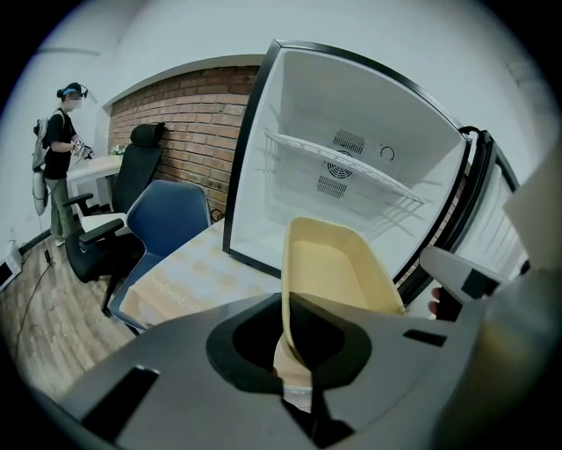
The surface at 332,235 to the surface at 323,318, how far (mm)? Roughly 135 millimeters
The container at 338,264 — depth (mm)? Roughly 177 millimeters
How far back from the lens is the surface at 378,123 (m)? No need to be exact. Roughly 0.25 meters
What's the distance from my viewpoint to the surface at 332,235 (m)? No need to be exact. Roughly 0.18 meters
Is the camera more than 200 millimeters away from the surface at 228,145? Yes
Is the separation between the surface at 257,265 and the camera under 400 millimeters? Yes
